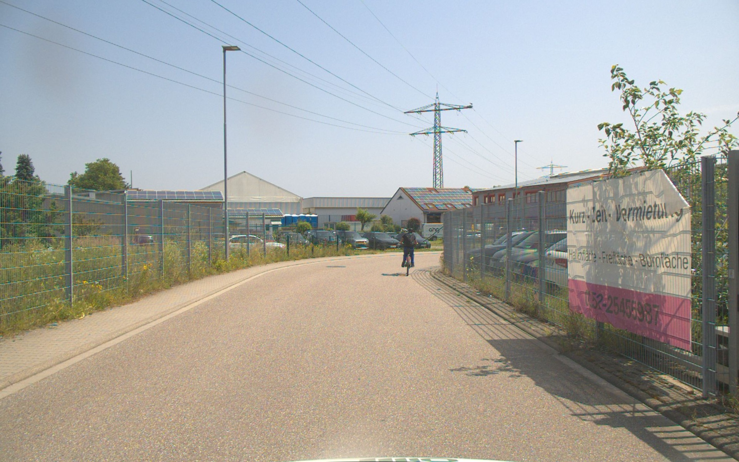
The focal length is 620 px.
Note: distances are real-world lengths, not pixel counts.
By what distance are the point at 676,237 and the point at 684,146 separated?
1.08 meters

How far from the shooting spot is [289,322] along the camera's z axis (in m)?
10.1

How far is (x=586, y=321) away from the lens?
8618 mm

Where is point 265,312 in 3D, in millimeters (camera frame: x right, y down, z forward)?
(-1992, 1456, 11217)

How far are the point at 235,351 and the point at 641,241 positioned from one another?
16.2 feet

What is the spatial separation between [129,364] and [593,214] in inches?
236

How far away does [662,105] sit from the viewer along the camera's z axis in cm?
720

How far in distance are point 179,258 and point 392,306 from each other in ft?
21.2

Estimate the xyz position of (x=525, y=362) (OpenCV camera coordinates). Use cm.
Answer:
(174, 150, 722)

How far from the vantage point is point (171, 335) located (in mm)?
8753

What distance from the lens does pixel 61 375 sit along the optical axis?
6.36 metres

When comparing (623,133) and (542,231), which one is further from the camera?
(542,231)

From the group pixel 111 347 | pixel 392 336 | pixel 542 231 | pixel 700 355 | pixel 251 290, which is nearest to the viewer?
pixel 700 355

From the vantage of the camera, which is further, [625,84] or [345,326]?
[345,326]

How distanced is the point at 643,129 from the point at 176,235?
505 inches

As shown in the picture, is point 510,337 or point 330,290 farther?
point 330,290

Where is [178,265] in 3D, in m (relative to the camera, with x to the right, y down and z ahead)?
(-5.14, 0.96, 16.23)

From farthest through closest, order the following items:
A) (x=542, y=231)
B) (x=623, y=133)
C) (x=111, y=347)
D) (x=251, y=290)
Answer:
1. (x=251, y=290)
2. (x=542, y=231)
3. (x=111, y=347)
4. (x=623, y=133)

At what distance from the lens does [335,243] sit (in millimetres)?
35210

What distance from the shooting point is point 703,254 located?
6.78 metres

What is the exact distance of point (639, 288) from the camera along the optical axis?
703 centimetres

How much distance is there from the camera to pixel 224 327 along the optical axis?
9507 millimetres

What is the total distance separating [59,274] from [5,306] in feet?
7.74
